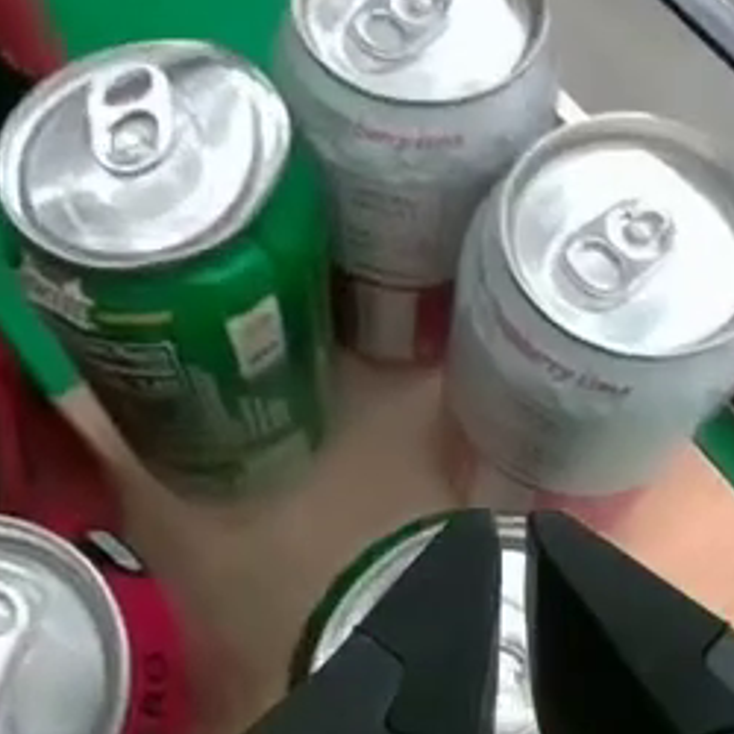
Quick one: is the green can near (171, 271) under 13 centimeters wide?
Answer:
yes
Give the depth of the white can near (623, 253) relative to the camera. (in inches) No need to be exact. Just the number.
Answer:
7
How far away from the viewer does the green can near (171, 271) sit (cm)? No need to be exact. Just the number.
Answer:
18
